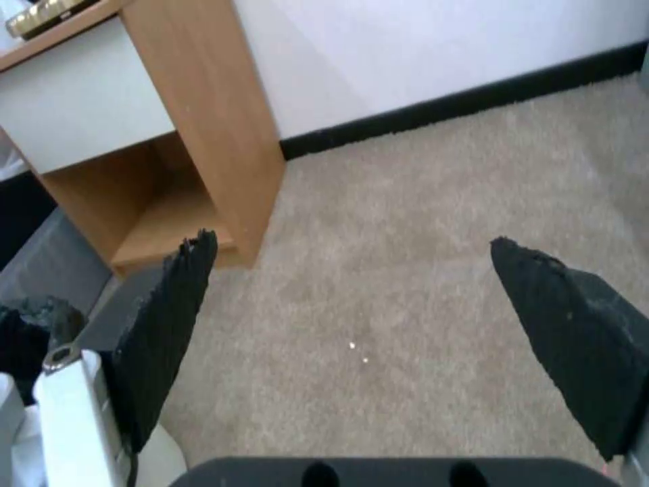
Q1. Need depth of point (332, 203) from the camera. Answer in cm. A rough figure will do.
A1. Estimated at 79 cm.

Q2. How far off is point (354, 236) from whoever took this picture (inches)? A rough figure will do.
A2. Maybe 27 in.

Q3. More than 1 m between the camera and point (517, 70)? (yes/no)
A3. No.

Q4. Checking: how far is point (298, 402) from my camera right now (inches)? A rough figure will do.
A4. 21 in or so.

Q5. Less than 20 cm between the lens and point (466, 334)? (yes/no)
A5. No.

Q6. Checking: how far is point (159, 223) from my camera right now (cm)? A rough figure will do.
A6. It's 86 cm away.

